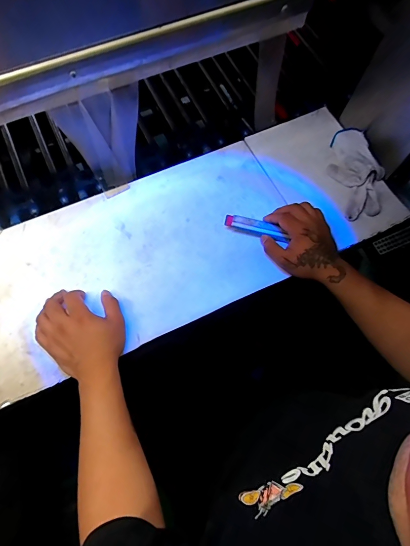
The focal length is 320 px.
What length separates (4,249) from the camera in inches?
21.94

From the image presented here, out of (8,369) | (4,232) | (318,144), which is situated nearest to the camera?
(8,369)

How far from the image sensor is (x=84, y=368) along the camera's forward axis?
44.8 centimetres

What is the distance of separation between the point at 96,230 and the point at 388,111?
76.3cm

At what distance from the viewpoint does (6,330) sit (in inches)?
20.11

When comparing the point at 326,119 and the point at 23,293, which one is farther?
the point at 326,119

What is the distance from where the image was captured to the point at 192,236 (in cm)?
56.9

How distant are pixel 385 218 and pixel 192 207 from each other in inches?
14.10

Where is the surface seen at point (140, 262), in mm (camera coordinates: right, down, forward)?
(-112, -18, 550)

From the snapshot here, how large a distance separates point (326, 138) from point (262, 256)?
29.1cm

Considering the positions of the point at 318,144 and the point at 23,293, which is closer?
the point at 23,293

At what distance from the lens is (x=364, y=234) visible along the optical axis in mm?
572

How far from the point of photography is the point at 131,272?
0.546 m

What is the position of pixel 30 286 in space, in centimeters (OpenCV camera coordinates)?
(-29.7, 2.3, 53.8)

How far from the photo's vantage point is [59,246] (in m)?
0.560

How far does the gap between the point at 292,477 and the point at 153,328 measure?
11.80 inches

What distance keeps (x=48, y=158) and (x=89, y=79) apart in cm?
32.2

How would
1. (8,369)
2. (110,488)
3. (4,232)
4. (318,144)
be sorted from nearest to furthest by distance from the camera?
(110,488) < (8,369) < (4,232) < (318,144)

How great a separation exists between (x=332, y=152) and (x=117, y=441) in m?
0.619

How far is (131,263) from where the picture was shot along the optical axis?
0.551 metres

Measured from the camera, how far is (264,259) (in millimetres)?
554

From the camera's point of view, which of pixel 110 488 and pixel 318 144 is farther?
pixel 318 144

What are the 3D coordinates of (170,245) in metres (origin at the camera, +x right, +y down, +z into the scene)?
(-0.062, -0.050, 0.561)
